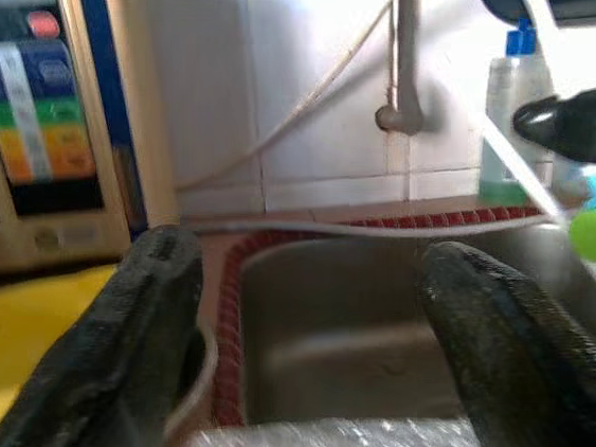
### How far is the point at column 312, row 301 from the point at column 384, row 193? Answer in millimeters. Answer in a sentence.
The straight-line distance between the point at column 312, row 301 and the point at column 384, row 193 is 175 millimetres.

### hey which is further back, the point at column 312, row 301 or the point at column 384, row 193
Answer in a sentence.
Between the point at column 384, row 193 and the point at column 312, row 301, the one that lies farther from the camera is the point at column 384, row 193.

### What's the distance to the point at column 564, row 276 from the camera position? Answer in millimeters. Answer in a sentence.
Along the camera's viewing axis, the point at column 564, row 276 is 485 millimetres out.

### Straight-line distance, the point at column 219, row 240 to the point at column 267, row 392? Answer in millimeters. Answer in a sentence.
The estimated distance from the point at column 267, row 392 to the point at column 219, row 240 is 160 millimetres.

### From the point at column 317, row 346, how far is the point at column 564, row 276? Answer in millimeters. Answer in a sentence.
Going straight from the point at column 317, row 346 to the point at column 564, row 276 covers 290 millimetres.

